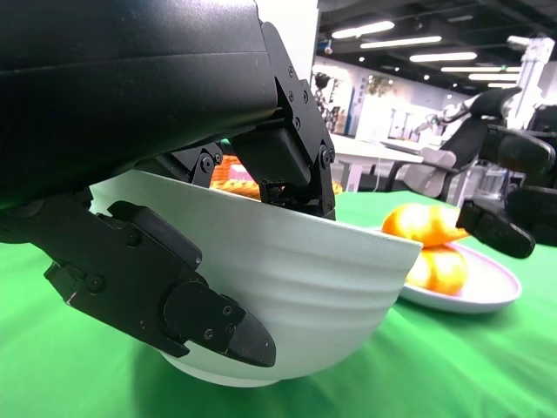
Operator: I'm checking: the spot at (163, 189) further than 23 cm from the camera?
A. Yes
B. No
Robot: B
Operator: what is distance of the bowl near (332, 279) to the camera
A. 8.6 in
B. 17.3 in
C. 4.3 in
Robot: C
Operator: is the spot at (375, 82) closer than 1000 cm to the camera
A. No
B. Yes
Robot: B
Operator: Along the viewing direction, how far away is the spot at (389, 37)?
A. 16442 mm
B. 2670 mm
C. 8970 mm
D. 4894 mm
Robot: D
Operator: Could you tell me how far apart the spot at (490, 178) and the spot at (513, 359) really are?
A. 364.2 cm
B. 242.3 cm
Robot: B
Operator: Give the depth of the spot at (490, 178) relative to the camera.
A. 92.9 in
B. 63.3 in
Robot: A
